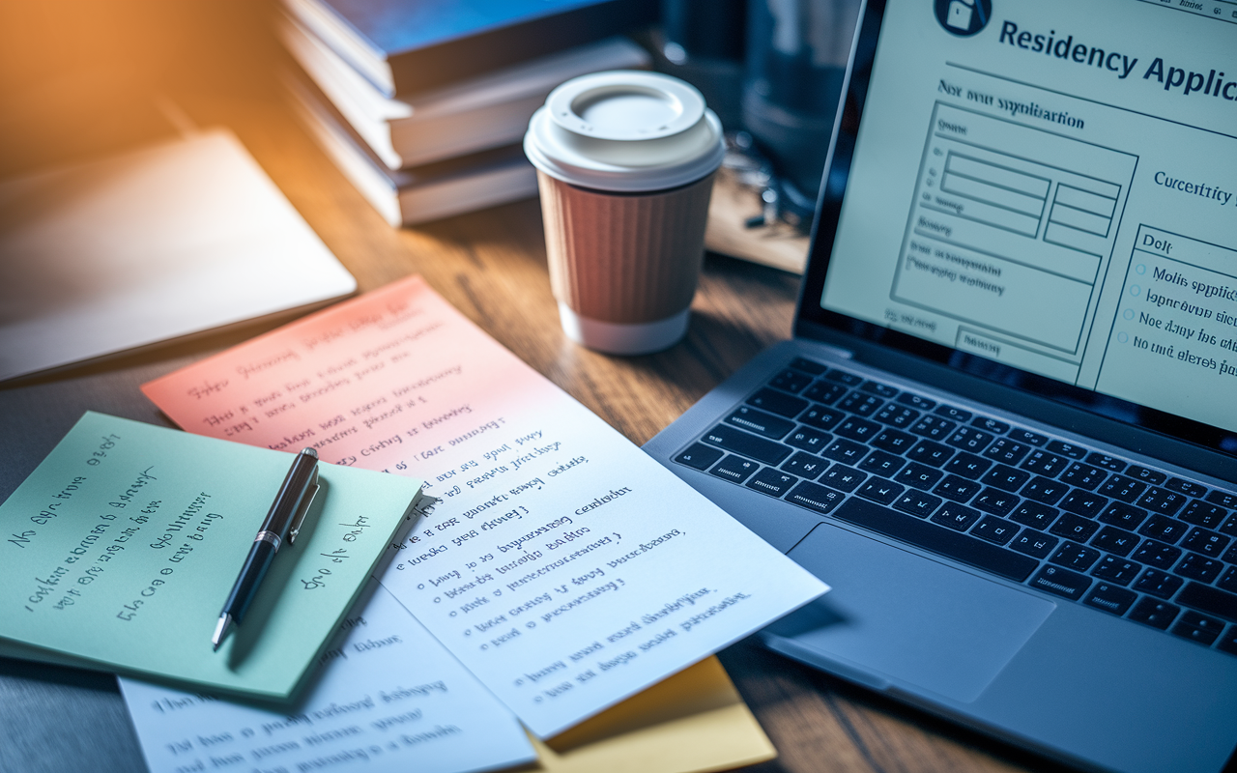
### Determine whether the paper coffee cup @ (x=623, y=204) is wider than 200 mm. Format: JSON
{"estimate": false}

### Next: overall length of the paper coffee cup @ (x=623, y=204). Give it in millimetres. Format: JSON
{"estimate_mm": 132}

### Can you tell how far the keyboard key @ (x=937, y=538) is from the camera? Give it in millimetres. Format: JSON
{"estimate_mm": 563}

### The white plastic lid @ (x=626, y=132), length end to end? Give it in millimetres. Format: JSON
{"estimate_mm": 90}

